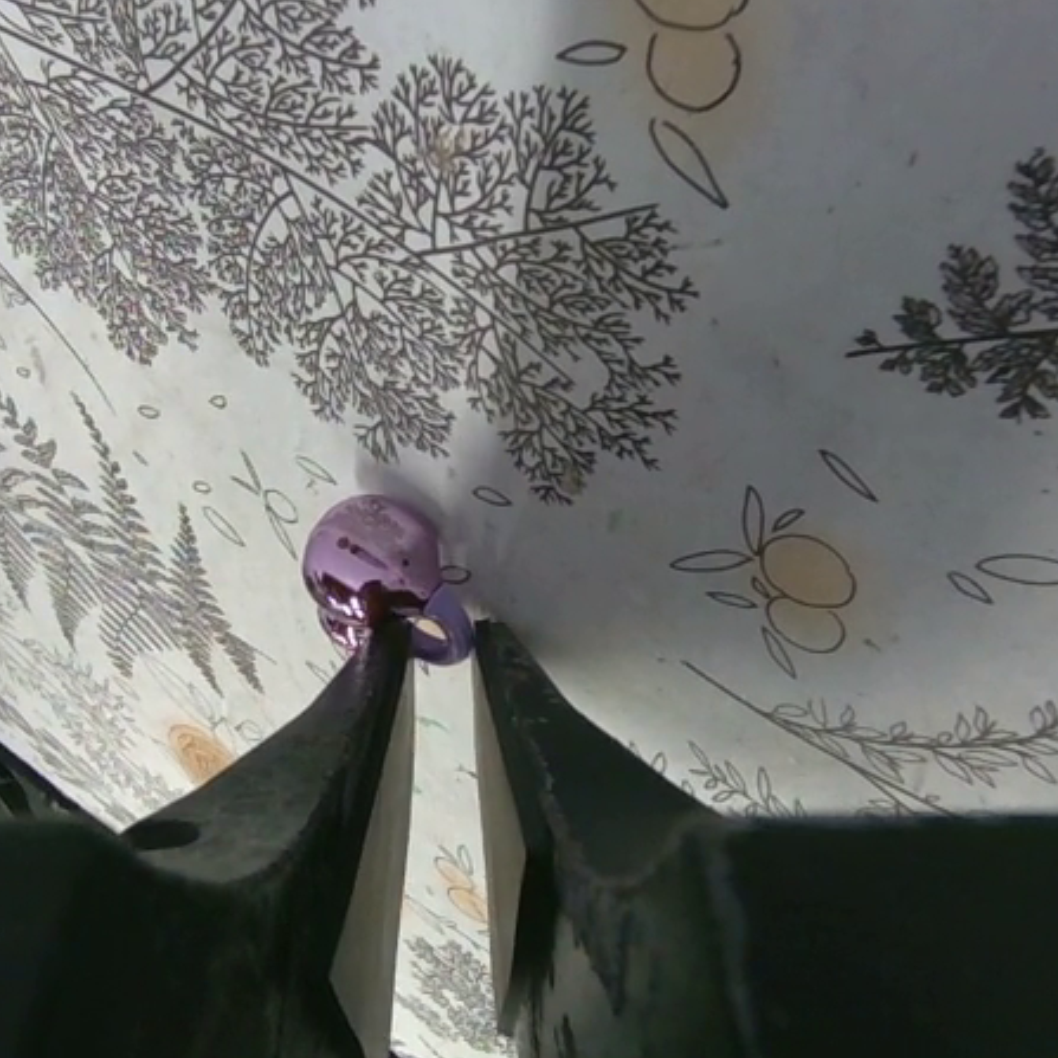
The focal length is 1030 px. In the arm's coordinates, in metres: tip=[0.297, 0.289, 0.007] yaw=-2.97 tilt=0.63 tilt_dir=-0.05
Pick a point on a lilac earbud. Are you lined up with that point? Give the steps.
Lilac earbud: at (375, 540)
Spot straight below the gripper: (444, 643)
Gap right in the image: about -0.009 m
Gap up in the image: about 0.018 m
Image right, in the arm's axes = (cos(yaw), sin(yaw)) = (cos(-2.97), sin(-2.97)) = (-0.985, -0.171)
Image up, in the arm's axes = (-sin(yaw), cos(yaw)) = (0.171, -0.985)
Move = gap right * image right + gap up * image up = -0.009 * (-0.985, -0.171) + 0.018 * (0.171, -0.985) = (0.012, -0.016) m
New position = tip + move = (0.297, 0.289) + (0.012, -0.016) = (0.309, 0.273) m
Length of the move = sqrt(0.012^2 + (-0.016)^2) = 0.02000 m
Lined up (within 0.02 m)? 0.02000 >= 0.02, so no
